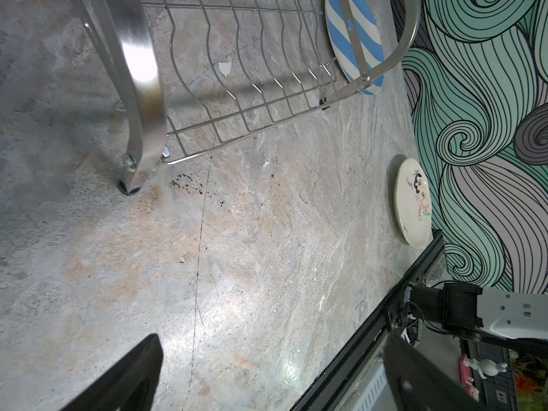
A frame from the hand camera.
Between the blue-striped plate at [371, 49] and point [150, 67], the object deeper in the scene is the blue-striped plate at [371, 49].
From the camera's viewpoint, the closer of the cream plate at [411, 202] and point [360, 302] is point [360, 302].
Relative to the camera, point [263, 376] sits at a depth of twenty-six centimetres.
